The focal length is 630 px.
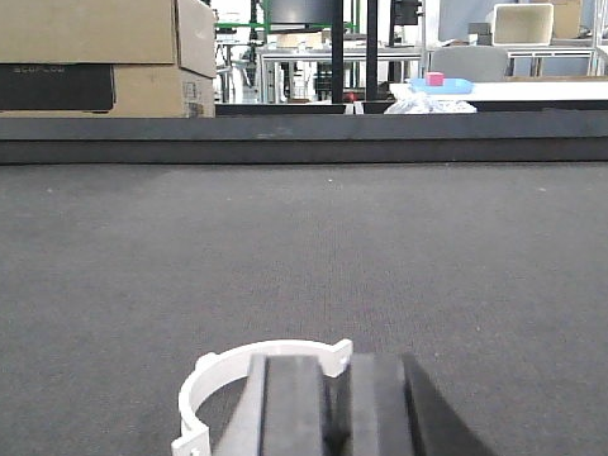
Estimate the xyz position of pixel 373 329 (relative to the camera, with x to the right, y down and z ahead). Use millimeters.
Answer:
(54, 81, 492)

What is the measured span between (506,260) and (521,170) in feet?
1.235

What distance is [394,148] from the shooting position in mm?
1013

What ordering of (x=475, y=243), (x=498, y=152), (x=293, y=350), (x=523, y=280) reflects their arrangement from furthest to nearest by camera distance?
(x=498, y=152), (x=475, y=243), (x=523, y=280), (x=293, y=350)

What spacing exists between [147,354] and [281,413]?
398mm

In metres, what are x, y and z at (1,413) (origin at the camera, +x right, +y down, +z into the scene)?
(-0.189, 0.117, 0.406)

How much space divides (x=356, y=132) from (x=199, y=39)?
0.341 m

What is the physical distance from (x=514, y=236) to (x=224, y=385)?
1.308 feet

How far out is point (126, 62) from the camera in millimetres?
1027

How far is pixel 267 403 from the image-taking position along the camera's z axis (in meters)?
0.097

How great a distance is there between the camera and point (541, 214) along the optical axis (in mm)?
753

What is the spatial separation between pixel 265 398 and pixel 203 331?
1.357 feet

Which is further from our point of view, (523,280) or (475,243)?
(475,243)

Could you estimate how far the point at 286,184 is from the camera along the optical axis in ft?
3.001

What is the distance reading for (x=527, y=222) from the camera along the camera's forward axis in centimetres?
72.9

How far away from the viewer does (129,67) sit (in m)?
1.029

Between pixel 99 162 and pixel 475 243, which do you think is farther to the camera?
pixel 99 162

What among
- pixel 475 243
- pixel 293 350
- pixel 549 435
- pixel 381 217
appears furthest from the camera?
pixel 381 217

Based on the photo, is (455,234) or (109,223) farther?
(109,223)

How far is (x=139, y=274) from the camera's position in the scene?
615mm

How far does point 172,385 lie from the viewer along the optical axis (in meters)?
0.428

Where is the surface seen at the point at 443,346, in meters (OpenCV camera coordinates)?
(0.105, 0.089, 0.465)

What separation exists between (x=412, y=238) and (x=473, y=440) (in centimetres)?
60.8
